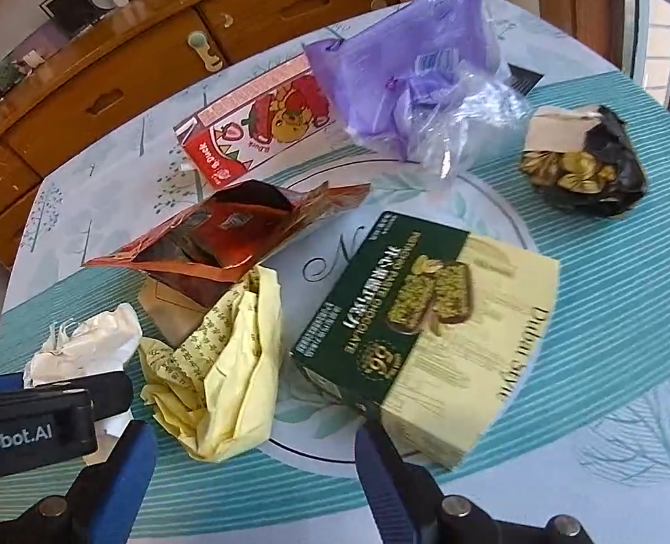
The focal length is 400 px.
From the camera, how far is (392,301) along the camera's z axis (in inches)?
7.37

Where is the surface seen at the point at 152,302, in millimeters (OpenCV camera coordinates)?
(-120, 19, 247)

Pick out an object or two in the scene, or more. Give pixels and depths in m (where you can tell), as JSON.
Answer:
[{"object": "purple plastic bag", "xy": [398, 71], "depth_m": 0.235}, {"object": "yellow wrapper", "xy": [228, 365], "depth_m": 0.173}, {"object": "round table", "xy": [660, 463]}, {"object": "white paper", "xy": [91, 342], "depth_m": 0.182}, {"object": "wooden sideboard", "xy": [137, 97], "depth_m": 0.695}]

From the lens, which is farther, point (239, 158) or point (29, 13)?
point (29, 13)

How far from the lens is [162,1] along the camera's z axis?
64.3cm

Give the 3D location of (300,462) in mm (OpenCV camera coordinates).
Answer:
(-15, 97, 190)

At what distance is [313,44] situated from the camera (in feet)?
0.732

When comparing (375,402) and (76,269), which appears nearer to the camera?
(375,402)

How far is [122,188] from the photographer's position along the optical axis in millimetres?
385

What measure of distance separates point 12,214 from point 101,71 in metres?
0.492

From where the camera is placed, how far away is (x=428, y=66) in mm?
239

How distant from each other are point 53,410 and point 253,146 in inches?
10.27

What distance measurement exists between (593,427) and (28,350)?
441mm

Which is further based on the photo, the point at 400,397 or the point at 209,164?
the point at 209,164

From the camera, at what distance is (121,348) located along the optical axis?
188 mm

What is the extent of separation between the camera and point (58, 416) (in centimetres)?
9.2

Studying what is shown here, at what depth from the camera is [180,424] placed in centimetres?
17.0

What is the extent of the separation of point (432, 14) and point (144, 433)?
10.36 inches
